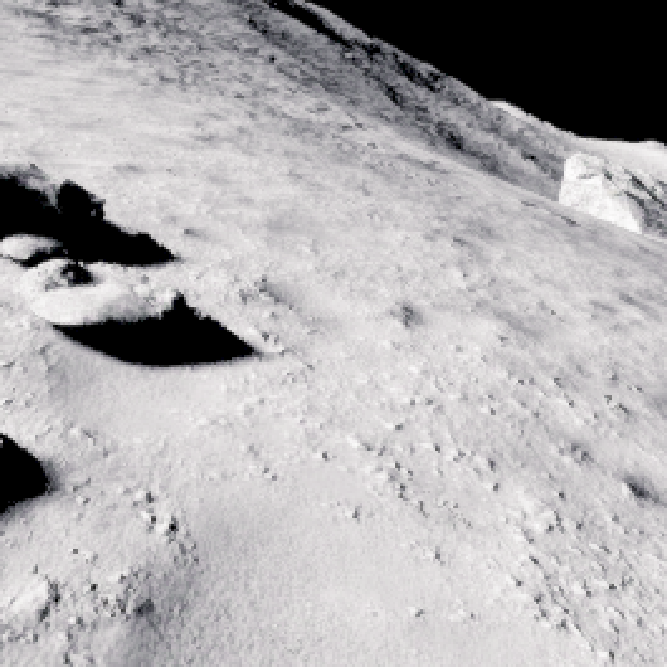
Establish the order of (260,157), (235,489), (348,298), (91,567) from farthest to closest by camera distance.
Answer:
(260,157)
(348,298)
(235,489)
(91,567)

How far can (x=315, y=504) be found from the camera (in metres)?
3.76

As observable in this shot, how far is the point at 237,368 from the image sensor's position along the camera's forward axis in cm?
481

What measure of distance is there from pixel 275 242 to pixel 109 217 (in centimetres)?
155

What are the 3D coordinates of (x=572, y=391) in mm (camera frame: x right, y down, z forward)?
(1610, 336, 5852)

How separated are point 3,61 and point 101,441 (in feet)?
43.7

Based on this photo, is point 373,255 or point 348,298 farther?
point 373,255

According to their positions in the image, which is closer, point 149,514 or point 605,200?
point 149,514

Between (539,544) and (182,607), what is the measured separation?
176 centimetres

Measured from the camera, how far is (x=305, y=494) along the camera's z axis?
3.81 meters

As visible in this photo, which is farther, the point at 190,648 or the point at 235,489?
the point at 235,489

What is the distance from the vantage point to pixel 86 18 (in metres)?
29.6

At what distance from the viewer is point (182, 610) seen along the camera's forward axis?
2962mm

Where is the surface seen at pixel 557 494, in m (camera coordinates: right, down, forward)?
(1.12, 0.77, 4.44)

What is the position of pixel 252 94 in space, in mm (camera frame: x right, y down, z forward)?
(-2684, -7925, 25347)

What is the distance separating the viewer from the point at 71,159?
8.67 metres

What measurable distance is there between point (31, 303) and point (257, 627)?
2.54 metres

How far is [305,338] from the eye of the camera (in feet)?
18.0

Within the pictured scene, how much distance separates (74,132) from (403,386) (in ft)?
23.1

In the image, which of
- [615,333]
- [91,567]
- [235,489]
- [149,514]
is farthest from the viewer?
[615,333]

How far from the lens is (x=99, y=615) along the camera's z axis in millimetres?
2833

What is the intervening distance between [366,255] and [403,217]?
288cm

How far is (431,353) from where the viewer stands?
5.82 metres
